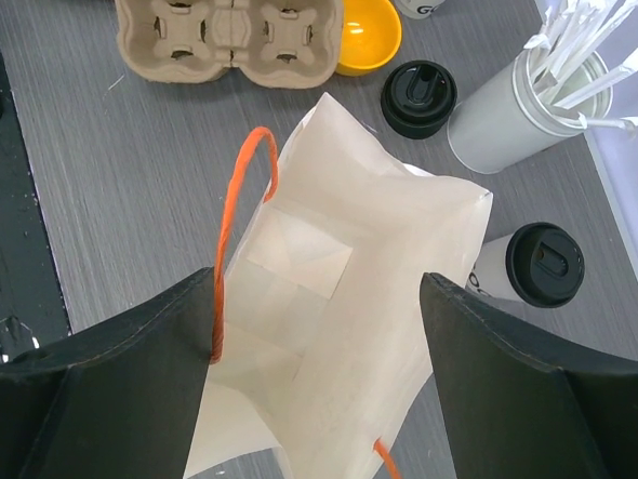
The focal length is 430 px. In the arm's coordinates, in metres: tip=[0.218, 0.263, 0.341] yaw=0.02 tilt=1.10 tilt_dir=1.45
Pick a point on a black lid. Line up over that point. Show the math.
Black lid: at (419, 91)
Spot straight below the gripper: (245, 305)
Gap right in the picture: about 0.191 m
Gap up in the picture: about 0.253 m
Picture right, in the arm's axes = (cos(yaw), sin(yaw)) = (cos(0.02), sin(0.02)) = (1.000, 0.020)
Picture up, in the arm's axes = (-sin(yaw), cos(yaw)) = (-0.020, 1.000)
Move = gap right * picture right + gap up * picture up = 0.191 * (1.000, 0.020) + 0.253 * (-0.020, 1.000) = (0.186, 0.257) m
New position = tip + move = (0.218, 0.263) + (0.186, 0.257) = (0.404, 0.520) m
Distance to move = sqrt(0.186^2 + 0.257^2) = 0.317 m
Lined up to begin with (within 0.02 m)? 0.317 >= 0.02, so no
